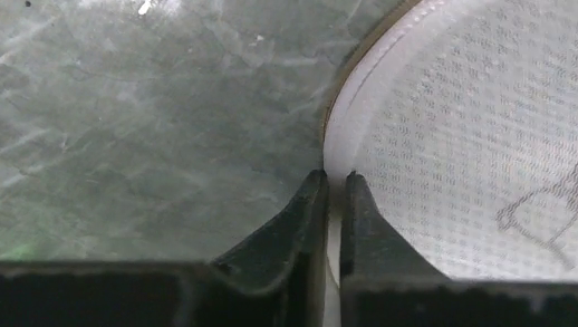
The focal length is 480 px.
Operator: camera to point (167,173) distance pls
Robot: Approx. 15.6 centimeters
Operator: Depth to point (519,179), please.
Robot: Approx. 14.9 centimeters
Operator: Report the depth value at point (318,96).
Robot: Approx. 14.0 centimeters
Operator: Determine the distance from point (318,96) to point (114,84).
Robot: Approx. 5.6 centimeters
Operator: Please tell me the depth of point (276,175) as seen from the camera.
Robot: Approx. 15.7 centimeters
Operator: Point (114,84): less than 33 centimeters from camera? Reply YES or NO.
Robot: YES
